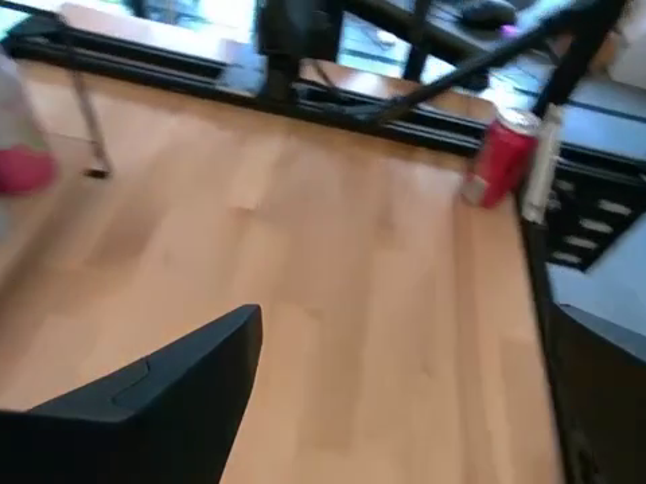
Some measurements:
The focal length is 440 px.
Determine whether the spot at pixel (423, 239) is positioned at a distance of less than 50 inches from the camera. Write 1 for yes and 0 for no.
Answer: 1
the camera and the spot at pixel (552, 257) more than 10 inches apart? Write 1 for yes and 0 for no.
Answer: 1
Which lies at a shorter distance from the camera: the spot at pixel (90, 379) or the spot at pixel (26, 54)? Use a full sentence.
Answer: Of the spot at pixel (90, 379) and the spot at pixel (26, 54), the camera is closer to the spot at pixel (90, 379).
The spot at pixel (155, 270) — depth? Use a full sentence.
Answer: The spot at pixel (155, 270) is at a depth of 17 inches.
